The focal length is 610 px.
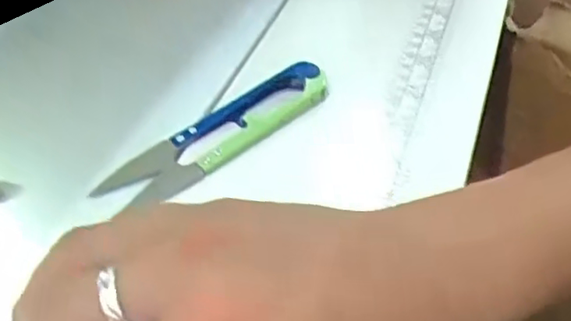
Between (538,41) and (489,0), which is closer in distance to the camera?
(538,41)

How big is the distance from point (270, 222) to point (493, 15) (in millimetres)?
464

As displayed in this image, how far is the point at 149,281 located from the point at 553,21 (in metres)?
0.404

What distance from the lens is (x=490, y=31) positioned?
22.91 inches

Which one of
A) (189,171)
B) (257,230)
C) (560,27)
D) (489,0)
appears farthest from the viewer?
(489,0)

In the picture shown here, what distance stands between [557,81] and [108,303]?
40.8cm

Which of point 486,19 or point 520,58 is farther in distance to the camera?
point 486,19

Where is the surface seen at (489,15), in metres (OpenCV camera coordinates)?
(0.186, -0.132, 0.558)

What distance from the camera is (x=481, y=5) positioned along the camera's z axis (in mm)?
532

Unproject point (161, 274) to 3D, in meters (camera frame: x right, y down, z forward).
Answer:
(-0.033, 0.031, 0.164)

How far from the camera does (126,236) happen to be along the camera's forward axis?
179mm

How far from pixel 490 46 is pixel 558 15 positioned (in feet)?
0.505

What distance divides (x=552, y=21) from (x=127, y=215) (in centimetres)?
38.9

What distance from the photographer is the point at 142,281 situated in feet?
0.542

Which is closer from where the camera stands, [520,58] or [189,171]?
[189,171]

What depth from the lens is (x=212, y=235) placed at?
0.173 m

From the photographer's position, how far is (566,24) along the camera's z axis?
465 millimetres

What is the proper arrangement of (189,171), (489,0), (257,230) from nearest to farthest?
1. (257,230)
2. (189,171)
3. (489,0)

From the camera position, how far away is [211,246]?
0.558ft

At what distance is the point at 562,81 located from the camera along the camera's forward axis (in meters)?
0.461

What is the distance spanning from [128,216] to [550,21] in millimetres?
387

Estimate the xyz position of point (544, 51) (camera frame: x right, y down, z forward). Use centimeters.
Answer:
(20.1, -8.5, 47.3)

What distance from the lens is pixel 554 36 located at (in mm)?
471
